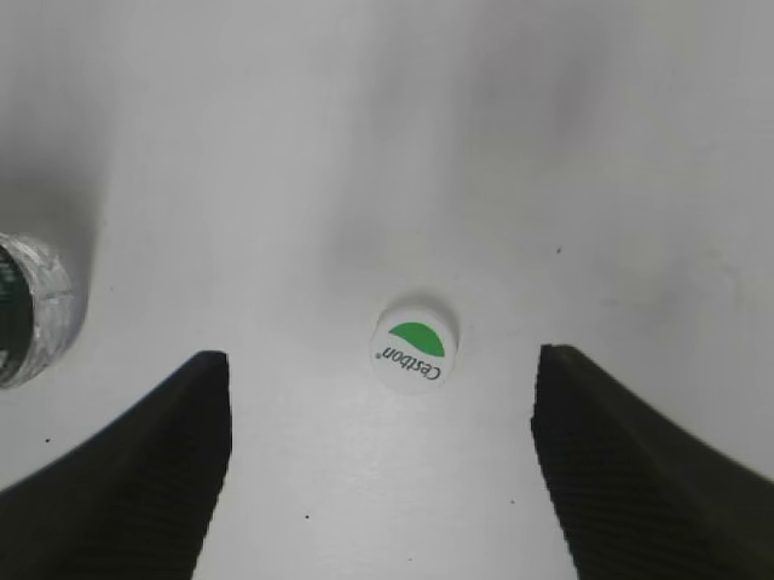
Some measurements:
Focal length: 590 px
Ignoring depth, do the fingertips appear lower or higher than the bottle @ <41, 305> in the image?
In the image, the fingertips appear lower than the bottle @ <41, 305>.
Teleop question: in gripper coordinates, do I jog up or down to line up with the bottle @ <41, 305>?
It's down in the gripper's frame.
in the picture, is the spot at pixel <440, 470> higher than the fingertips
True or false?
False.
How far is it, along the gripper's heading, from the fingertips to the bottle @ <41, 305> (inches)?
Roughly 3.4 inches ahead of the tips.
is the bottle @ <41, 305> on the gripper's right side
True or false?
false
